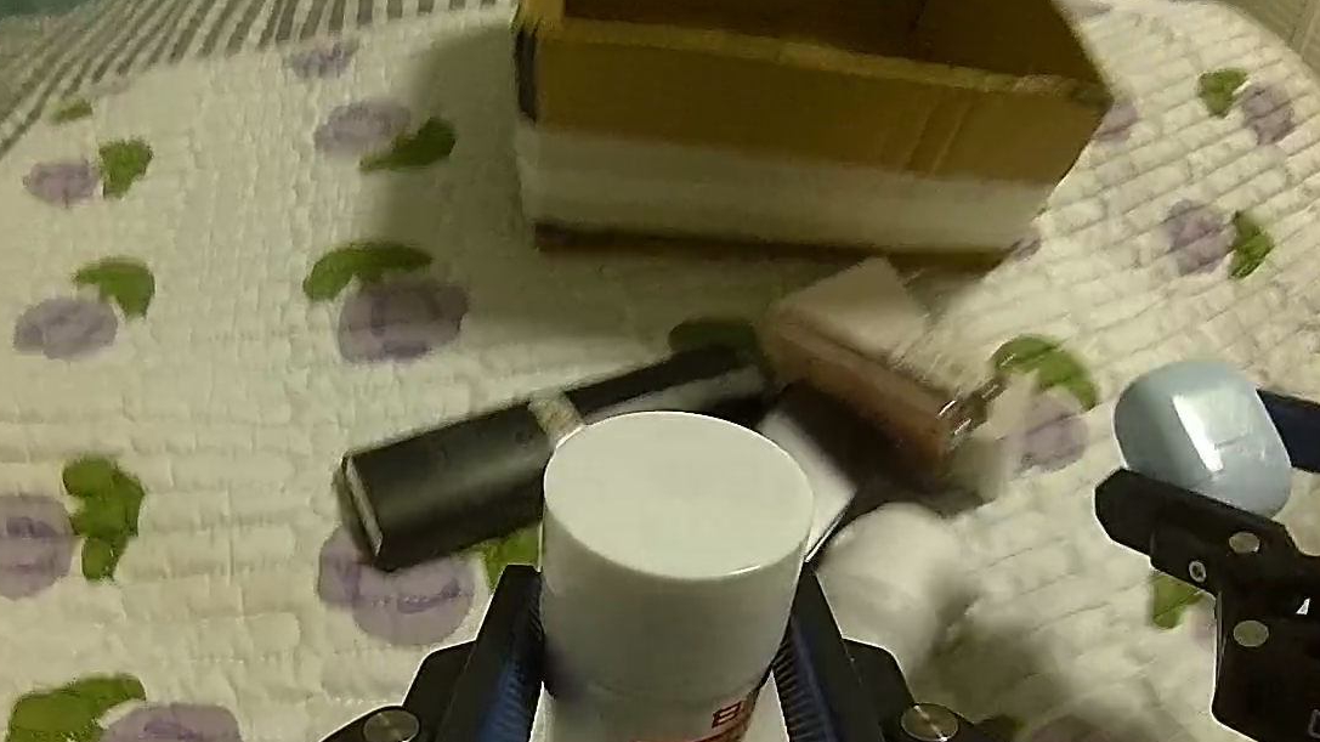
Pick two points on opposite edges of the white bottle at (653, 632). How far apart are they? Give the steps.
Physical size ~ 3.1 cm
Edges: (544, 632), (785, 632)
Size in pixels = 785 - 544 = 241 px
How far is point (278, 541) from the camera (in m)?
0.205
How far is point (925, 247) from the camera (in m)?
0.294
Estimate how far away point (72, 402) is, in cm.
20.7
